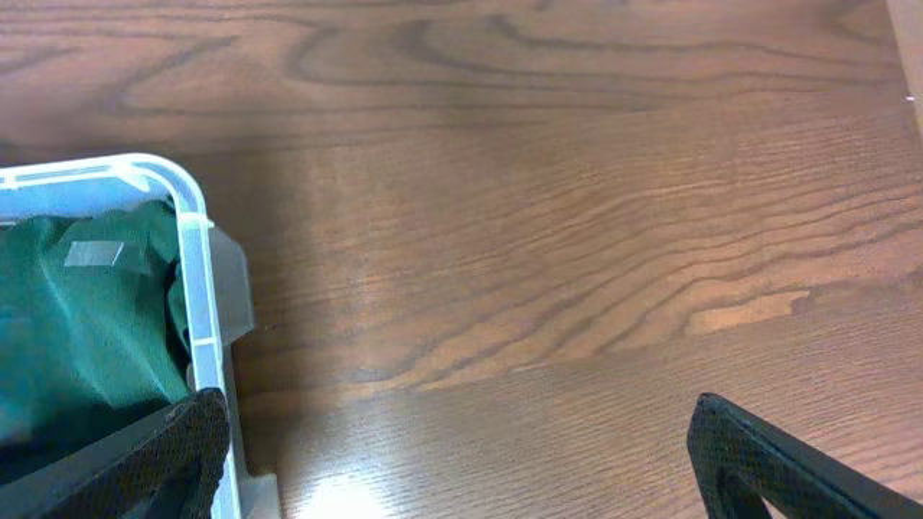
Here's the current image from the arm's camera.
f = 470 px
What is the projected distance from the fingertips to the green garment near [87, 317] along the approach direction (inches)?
Looks like 4.1 in.
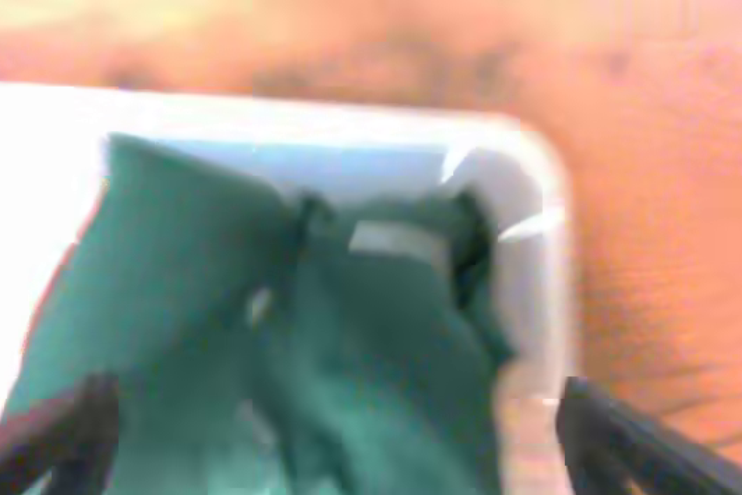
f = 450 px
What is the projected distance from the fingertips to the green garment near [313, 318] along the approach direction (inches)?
Looks like 2.3 in.
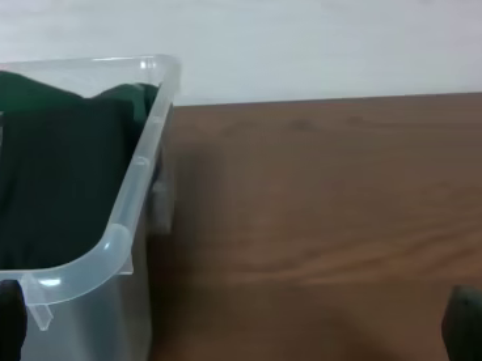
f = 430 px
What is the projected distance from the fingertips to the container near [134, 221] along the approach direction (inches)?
Looks like 3.7 in.
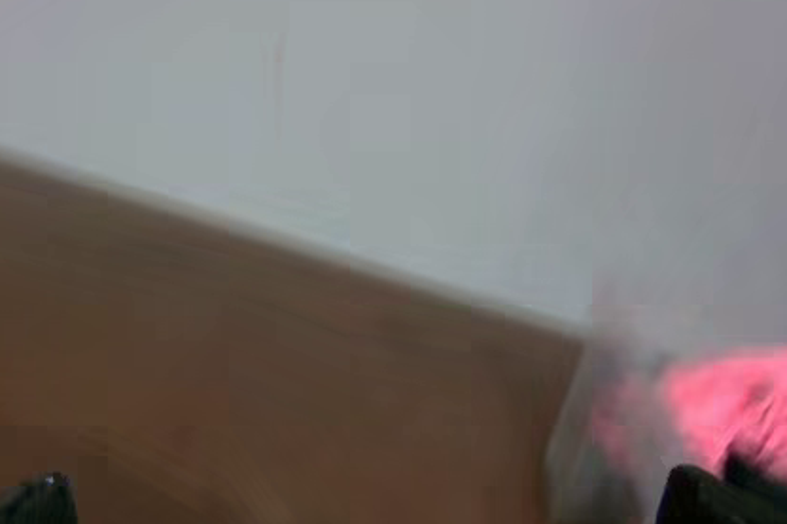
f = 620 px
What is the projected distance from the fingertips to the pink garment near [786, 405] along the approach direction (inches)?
Looks like 7.3 in.
